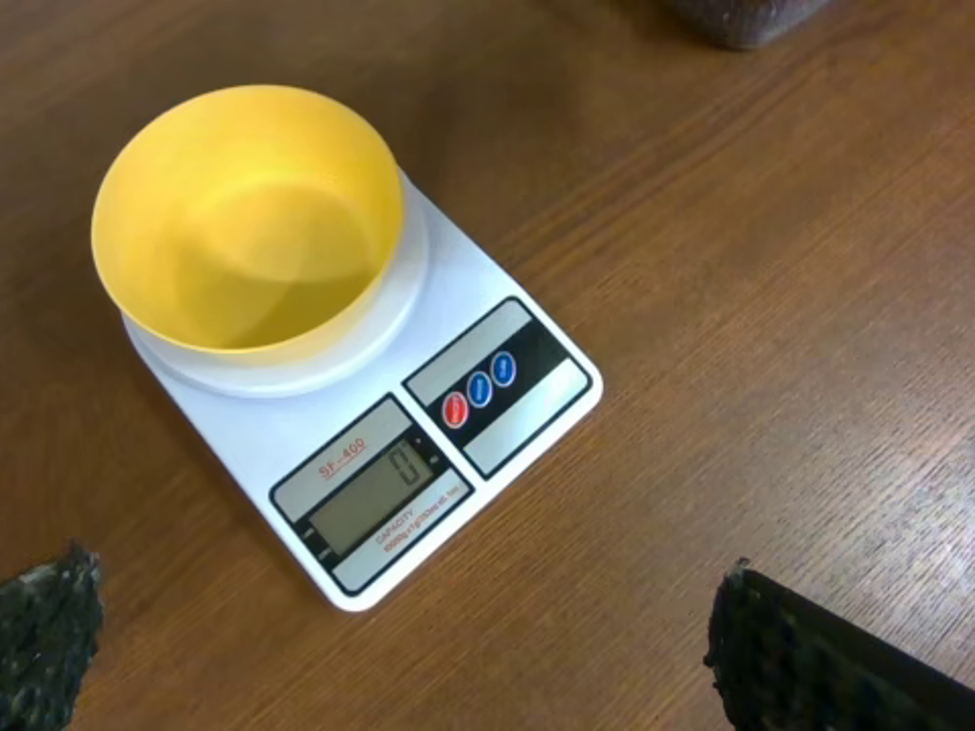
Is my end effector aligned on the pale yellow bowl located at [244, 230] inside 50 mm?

nope

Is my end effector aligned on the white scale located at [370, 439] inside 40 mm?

nope

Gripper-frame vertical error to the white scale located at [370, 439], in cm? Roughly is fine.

Go 8 cm down.

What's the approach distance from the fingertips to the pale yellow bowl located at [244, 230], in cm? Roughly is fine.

About 22 cm, forward only.

